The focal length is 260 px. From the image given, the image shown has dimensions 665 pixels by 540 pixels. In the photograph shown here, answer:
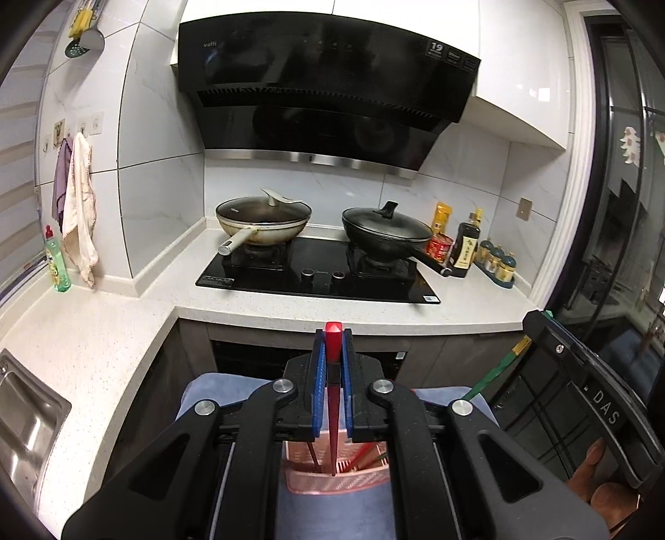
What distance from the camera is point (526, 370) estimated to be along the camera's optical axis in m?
0.923

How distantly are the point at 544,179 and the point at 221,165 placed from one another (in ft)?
4.659

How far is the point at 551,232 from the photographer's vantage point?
76.0 cm

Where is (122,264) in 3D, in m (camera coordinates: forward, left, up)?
(0.522, 0.575, 0.013)

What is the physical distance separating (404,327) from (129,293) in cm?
78.4

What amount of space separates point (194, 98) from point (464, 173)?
1191 millimetres

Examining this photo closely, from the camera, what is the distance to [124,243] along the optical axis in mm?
498

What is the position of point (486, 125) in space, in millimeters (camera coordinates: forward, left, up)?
(863, -687, 649)

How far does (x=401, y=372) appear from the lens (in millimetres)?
781

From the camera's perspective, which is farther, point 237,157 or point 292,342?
point 237,157

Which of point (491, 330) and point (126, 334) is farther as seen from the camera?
point (491, 330)

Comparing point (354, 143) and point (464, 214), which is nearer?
point (354, 143)

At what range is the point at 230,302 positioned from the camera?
63.5 centimetres

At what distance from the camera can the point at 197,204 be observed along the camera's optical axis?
0.966 meters

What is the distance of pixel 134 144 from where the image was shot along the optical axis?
0.446 metres

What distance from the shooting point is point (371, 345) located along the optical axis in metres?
0.700

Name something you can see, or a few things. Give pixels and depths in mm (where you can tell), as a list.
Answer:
- red chopstick (333,416)
- pink utensil basket (337,478): 241 mm
- blue mat (200,395)

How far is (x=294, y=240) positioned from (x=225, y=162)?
461 mm
